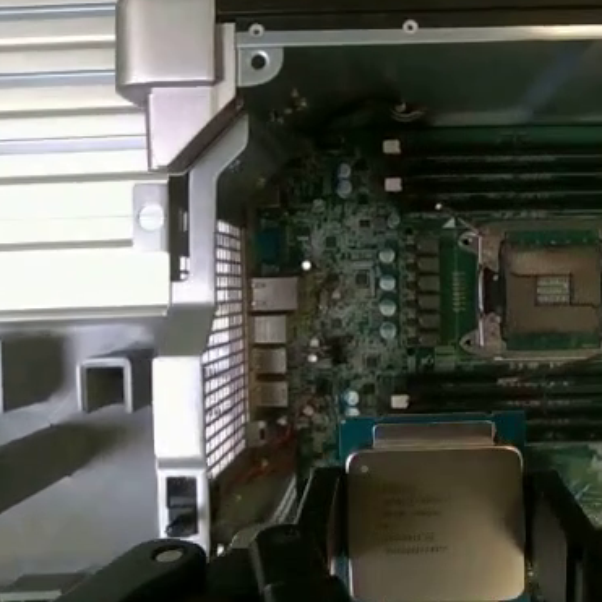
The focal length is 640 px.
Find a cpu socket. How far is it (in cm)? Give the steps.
Location: (555, 283)
Edge pixels: (551, 223), (553, 356)
Apparent size = sqrt((553 - 551)^2 + (356 - 223)^2) = 133 px
True size ≈ 7.4 cm
Depth = focal length * true size / apparent size = 640 * 7.4 / 133 = 35.6 cm
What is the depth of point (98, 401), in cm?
34.6
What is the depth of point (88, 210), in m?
0.377
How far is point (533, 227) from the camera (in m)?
0.355
